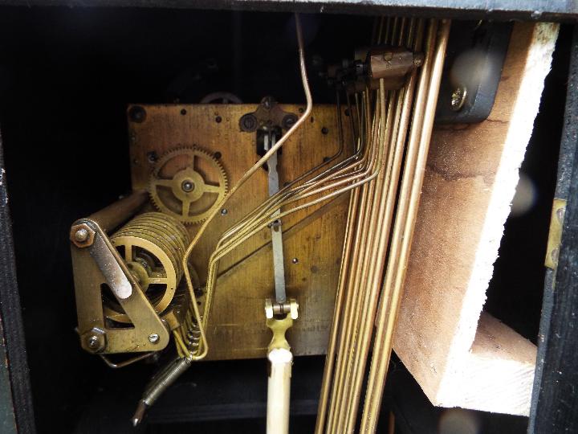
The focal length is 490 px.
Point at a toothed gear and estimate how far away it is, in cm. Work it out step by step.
Pixel: (188, 184)
Edge pixels: (148, 193), (225, 174)
Size in pixels = √((225 - 148)² + (193 - 174)²) = 79 px
Actual size ≈ 5.0 cm
Depth = focal length · actual size / size in pixels = 490 · 5.0 / 79 = 31.0 cm
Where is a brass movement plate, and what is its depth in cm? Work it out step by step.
Pixel: (256, 253)
Edge pixels: (208, 106), (307, 352)
Size in pixels = √((307 - 208)² + (352 - 106)²) = 265 px
Actual size ≈ 17.2 cm
Depth = focal length · actual size / size in pixels = 490 · 17.2 / 265 = 31.8 cm
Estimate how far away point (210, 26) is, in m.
0.365
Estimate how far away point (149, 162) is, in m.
0.305
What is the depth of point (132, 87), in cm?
35.9
